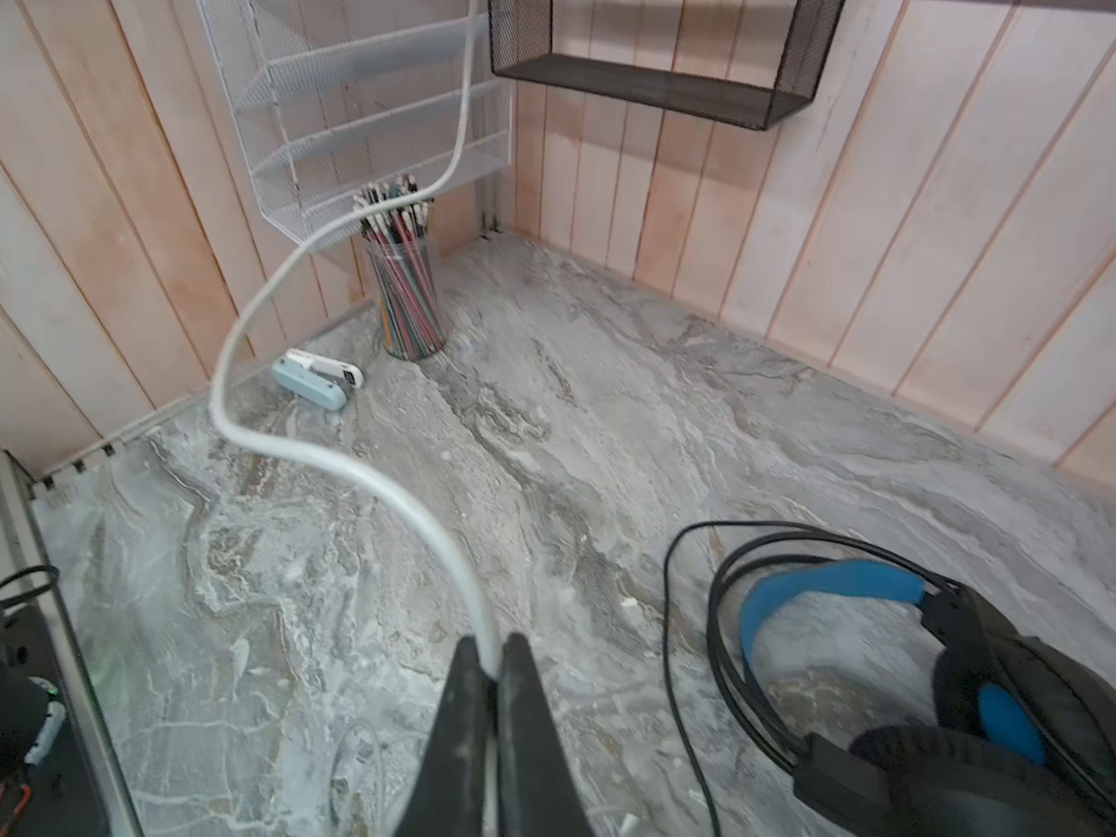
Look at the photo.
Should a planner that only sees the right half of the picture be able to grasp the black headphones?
yes
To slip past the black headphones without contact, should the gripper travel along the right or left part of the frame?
left
